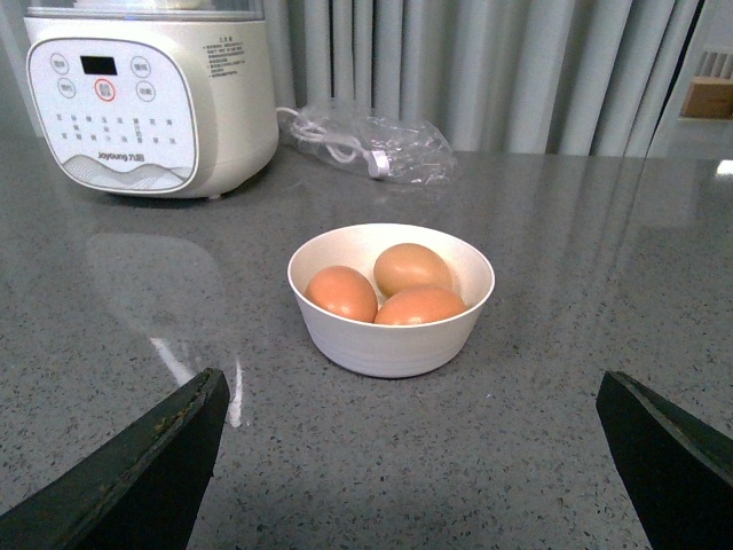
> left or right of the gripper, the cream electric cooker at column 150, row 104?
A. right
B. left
B.
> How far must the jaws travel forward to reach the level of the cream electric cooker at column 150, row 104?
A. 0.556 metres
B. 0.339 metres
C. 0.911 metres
B.
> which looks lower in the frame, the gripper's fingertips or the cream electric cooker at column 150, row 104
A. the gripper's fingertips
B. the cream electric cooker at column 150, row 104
A.
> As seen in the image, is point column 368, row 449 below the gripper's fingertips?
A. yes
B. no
A.
